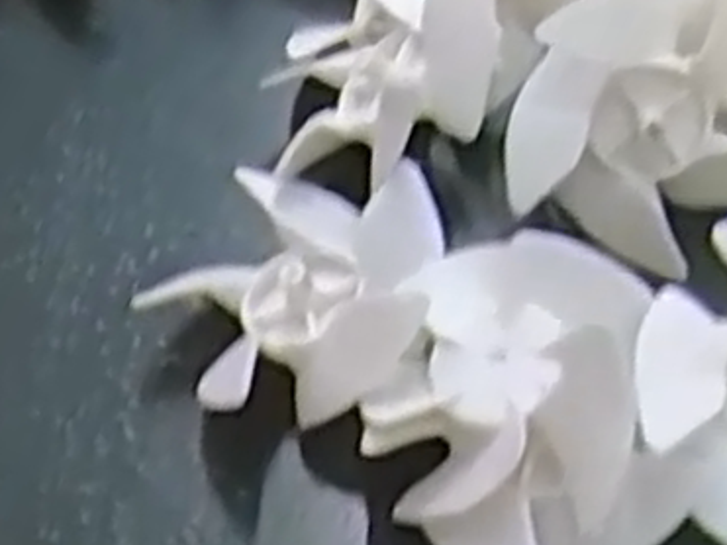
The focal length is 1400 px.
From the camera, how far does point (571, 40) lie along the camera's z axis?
0.656ft

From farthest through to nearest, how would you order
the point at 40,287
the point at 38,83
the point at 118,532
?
the point at 38,83 > the point at 40,287 > the point at 118,532

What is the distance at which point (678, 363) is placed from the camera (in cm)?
17.4

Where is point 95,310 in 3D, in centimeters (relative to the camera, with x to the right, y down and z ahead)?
(-4.1, 0.6, 21.2)

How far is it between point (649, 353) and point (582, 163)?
43 mm

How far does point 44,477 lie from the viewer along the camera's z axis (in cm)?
19.7

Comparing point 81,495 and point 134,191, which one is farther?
point 134,191

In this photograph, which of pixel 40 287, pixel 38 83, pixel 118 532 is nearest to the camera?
pixel 118 532

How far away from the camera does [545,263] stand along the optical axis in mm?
184

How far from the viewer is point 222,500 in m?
0.195

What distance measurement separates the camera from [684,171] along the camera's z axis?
0.208 meters

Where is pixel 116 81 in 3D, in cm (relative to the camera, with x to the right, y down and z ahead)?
(-4.2, -3.3, 23.9)

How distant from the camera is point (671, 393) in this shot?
6.76 inches

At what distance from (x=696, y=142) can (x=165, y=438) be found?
8.8cm

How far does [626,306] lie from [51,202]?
0.314 ft

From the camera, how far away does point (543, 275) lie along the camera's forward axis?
0.183 meters

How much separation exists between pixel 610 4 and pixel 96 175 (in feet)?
0.280

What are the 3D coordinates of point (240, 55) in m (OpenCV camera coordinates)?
(-0.021, -0.036, 0.234)

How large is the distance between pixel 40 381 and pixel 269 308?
0.120ft

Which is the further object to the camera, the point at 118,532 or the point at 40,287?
the point at 40,287

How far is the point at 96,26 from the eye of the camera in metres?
0.249

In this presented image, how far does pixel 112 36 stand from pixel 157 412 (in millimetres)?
80

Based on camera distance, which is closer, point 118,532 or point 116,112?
point 118,532
